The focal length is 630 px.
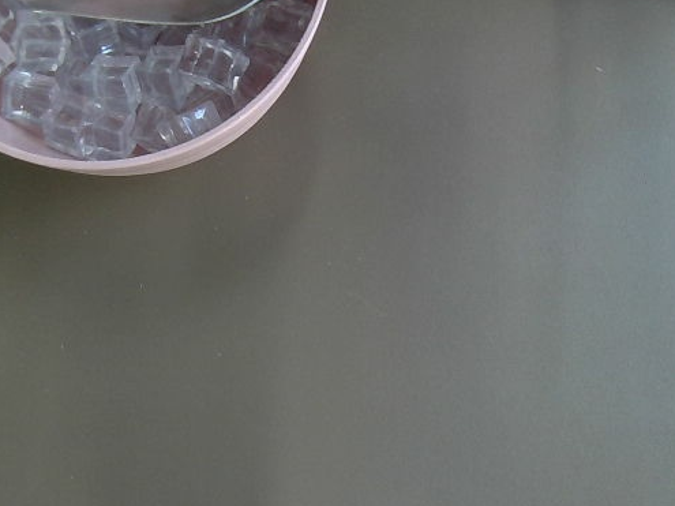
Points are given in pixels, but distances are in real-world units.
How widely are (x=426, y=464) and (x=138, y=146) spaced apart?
0.22 m

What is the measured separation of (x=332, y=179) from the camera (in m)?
0.36

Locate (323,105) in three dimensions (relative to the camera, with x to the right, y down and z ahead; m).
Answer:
(-0.008, -0.084, 0.364)

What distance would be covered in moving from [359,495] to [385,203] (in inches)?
6.27

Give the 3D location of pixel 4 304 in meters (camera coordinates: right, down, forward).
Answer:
(-0.184, 0.029, 0.338)

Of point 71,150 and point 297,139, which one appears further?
point 297,139

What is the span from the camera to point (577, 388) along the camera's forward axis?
0.35 metres

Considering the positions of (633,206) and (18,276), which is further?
(633,206)

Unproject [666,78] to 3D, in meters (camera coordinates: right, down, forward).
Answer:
(0.188, -0.100, 0.376)

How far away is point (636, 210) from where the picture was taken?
0.36 m

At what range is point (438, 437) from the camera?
1.115 ft

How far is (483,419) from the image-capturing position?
34.3 centimetres

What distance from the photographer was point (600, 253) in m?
0.36

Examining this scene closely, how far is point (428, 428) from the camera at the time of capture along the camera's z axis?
34.0 cm

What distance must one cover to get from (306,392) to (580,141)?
0.21 m

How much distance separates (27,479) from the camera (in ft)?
1.07

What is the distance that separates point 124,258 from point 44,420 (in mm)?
98

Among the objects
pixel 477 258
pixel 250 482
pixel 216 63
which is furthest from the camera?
pixel 477 258

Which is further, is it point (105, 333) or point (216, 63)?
point (105, 333)

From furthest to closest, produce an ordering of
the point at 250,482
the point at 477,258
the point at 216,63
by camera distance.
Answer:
the point at 477,258 → the point at 250,482 → the point at 216,63

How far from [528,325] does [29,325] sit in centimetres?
27.4

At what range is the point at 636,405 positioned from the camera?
1.140 ft

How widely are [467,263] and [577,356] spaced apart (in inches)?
3.05
